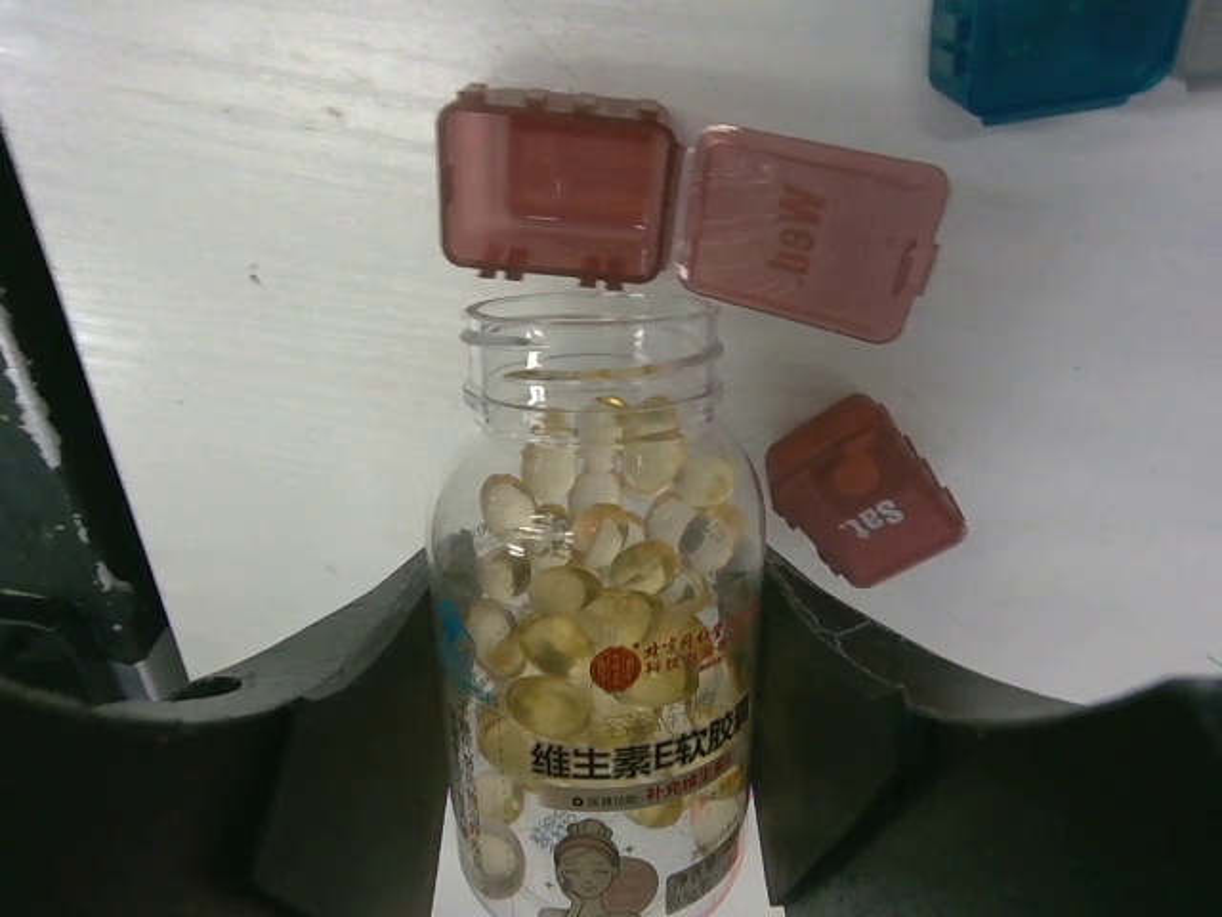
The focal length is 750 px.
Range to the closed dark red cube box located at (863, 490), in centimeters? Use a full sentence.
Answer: The closed dark red cube box located at (863, 490) is at a depth of 15.2 centimeters.
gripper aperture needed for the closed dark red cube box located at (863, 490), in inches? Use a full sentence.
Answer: The estimated width of the closed dark red cube box located at (863, 490) is 1.1 inches.
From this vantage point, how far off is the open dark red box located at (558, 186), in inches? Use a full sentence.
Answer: The open dark red box located at (558, 186) is at a depth of 4.7 inches.
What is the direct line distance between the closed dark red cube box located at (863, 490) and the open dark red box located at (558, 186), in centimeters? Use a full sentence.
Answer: The direct distance between the closed dark red cube box located at (863, 490) and the open dark red box located at (558, 186) works out to 8.4 centimeters.
